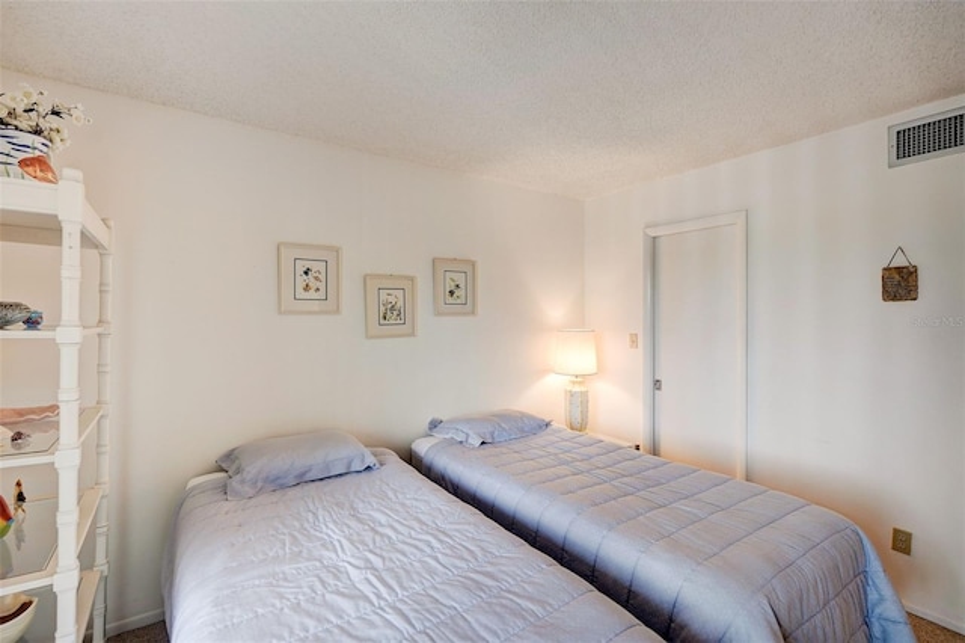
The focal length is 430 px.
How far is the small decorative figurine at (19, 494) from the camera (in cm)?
149.1
